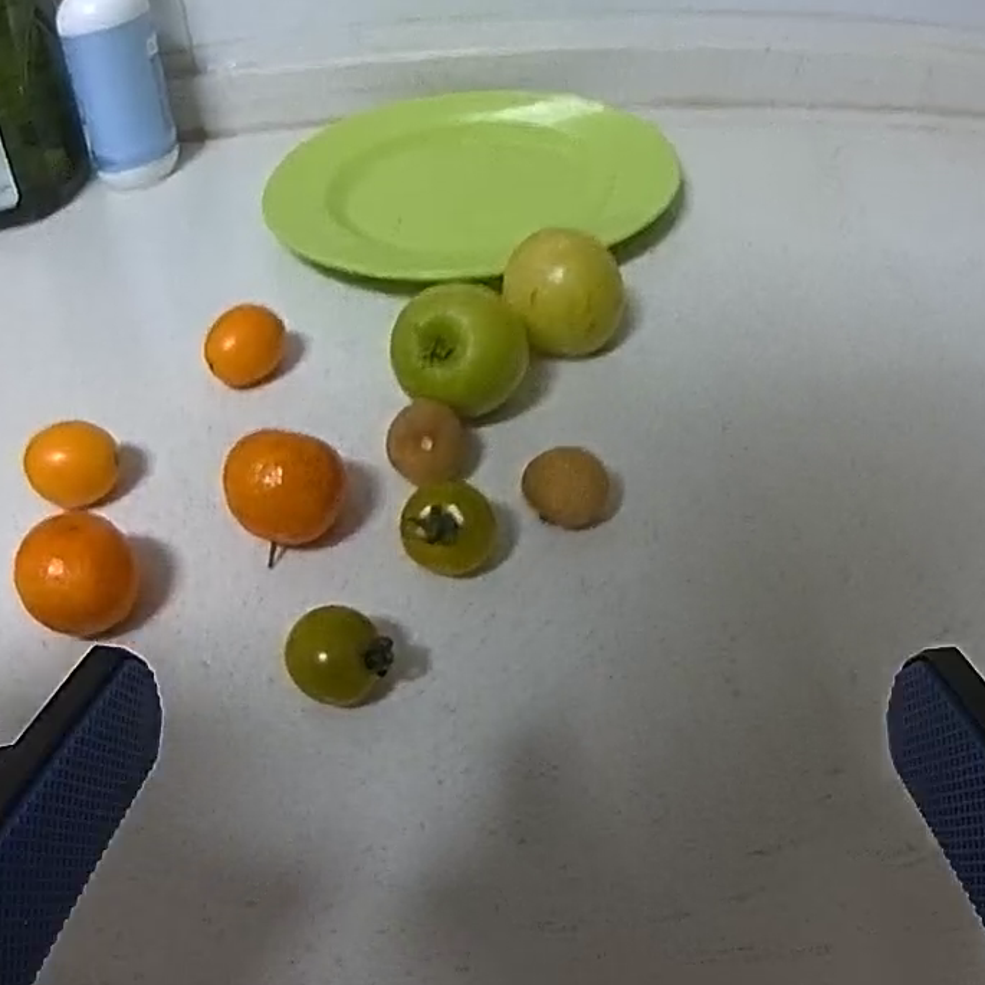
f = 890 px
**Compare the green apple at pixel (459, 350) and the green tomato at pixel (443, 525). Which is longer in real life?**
the green apple

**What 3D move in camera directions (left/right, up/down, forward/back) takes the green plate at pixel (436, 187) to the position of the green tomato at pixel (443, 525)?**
right by 1 in, down by 6 in and back by 9 in

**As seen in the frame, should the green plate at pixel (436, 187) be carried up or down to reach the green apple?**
down

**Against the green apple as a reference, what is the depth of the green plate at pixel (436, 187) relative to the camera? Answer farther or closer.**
farther

